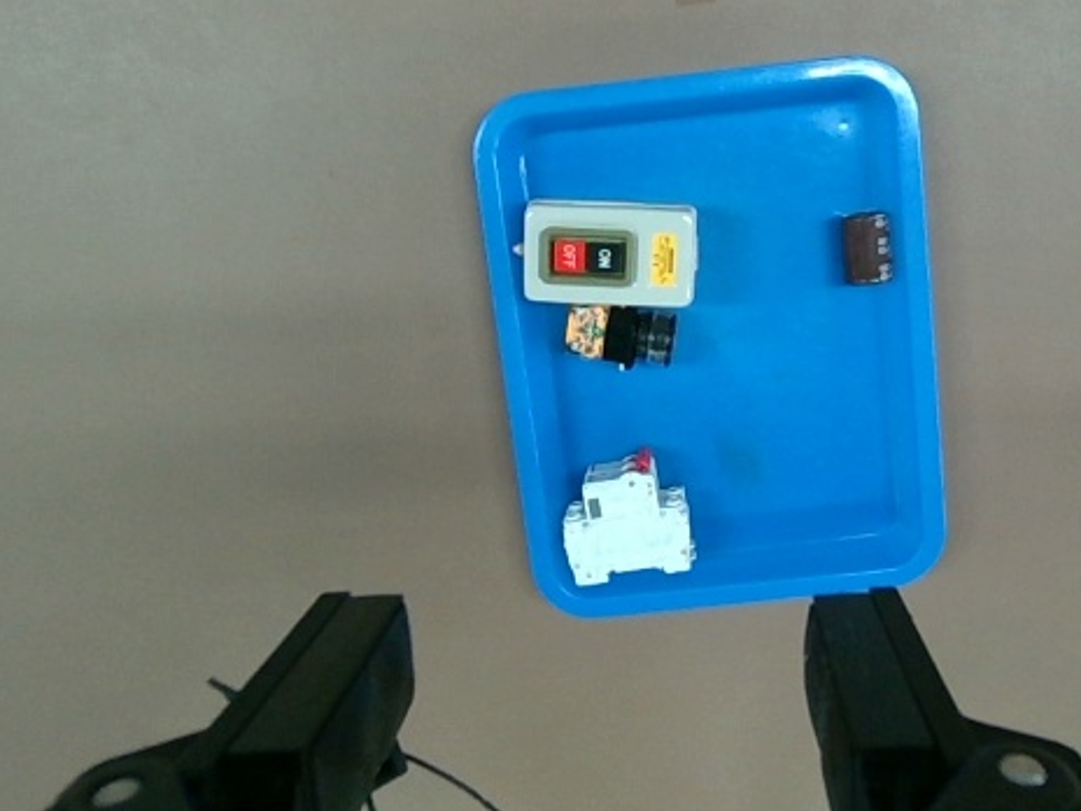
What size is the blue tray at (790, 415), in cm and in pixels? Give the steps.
True size ~ 32.9 cm
Opposite edges: (689, 75), (746, 601)
Size in the image = sqrt((746 - 689)**2 + (601 - 75)**2) = 529 px
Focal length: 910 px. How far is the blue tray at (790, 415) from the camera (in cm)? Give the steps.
Depth = focal length * true size / size in the image = 910 * 32.9 / 529 = 56.6 cm
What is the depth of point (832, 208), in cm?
56.3
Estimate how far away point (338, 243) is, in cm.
56.9
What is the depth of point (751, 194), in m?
0.562
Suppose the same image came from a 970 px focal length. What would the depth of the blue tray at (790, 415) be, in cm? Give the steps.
Depth = focal length * true size / size in the image = 970 * 32.9 / 529 = 60.3 cm
